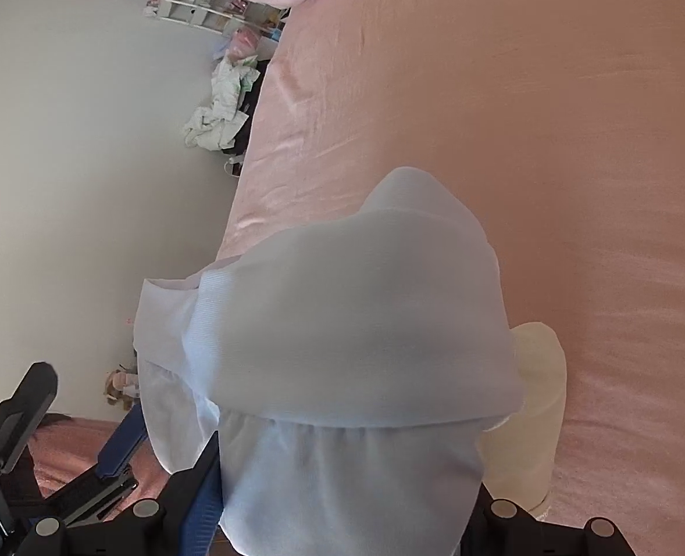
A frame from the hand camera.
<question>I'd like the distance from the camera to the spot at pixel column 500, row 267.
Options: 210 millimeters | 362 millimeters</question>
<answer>210 millimeters</answer>
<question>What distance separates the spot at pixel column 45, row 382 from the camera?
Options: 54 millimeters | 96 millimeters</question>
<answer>96 millimeters</answer>
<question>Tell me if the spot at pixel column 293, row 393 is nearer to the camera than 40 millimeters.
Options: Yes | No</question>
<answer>No</answer>
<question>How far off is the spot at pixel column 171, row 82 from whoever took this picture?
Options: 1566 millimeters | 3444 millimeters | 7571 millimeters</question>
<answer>1566 millimeters</answer>
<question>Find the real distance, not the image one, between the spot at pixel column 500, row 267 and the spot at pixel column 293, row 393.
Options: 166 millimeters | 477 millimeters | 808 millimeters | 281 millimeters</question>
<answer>166 millimeters</answer>
